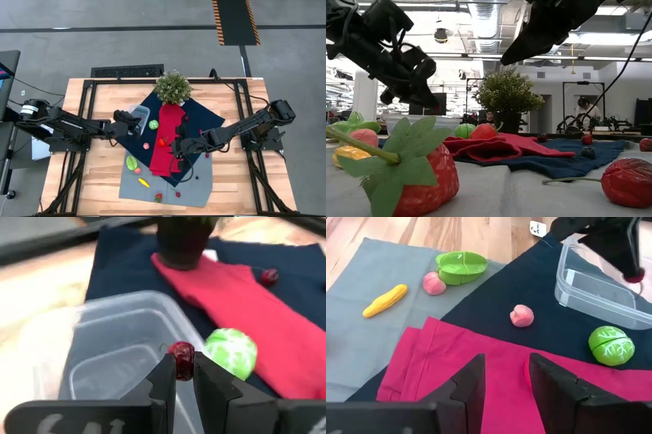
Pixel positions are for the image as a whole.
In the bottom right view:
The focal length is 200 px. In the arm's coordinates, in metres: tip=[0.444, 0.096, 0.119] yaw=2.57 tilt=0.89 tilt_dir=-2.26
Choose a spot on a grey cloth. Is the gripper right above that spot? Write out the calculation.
Grey cloth: at (350, 352)
Where the gripper would land: (482, 399)
Offset right in the image ≈ -0.152 m
Offset up in the image ≈ 0.045 m
Image right, in the arm's axes = (cos(yaw), sin(yaw)) = (cos(2.57), sin(2.57)) = (-0.841, 0.541)
Image up, in the arm's axes = (-sin(yaw), cos(yaw)) = (-0.541, -0.841)
Move = offset right * image right + offset up * image up = -0.152 * (-0.841, 0.541) + 0.045 * (-0.541, -0.841) = (0.103, -0.120) m
New position = tip + move = (0.444, 0.096) + (0.103, -0.120) = (0.547, -0.024) m
Distance to move = sqrt(0.103^2 + (-0.120)^2) = 0.158 m
Lined up (within 0.02 m)? 0.158 >= 0.02, so no
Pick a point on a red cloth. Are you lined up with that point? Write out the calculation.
Red cloth: at (494, 368)
Where the gripper would land: (482, 399)
Offset right in the image ≈ 0.014 m
Offset up in the image ≈ 0.034 m
Image right, in the arm's axes = (cos(yaw), sin(yaw)) = (cos(2.57), sin(2.57)) = (-0.841, 0.541)
Image up, in the arm's axes = (-sin(yaw), cos(yaw)) = (-0.541, -0.841)
Move = offset right * image right + offset up * image up = 0.014 * (-0.841, 0.541) + 0.034 * (-0.541, -0.841) = (-0.030, -0.021) m
New position = tip + move = (0.444, 0.096) + (-0.030, -0.021) = (0.414, 0.075) m
Distance to move = sqrt((-0.030)^2 + (-0.021)^2) = 0.037 m
Lined up (within 0.02 m)? 0.037 >= 0.02, so no
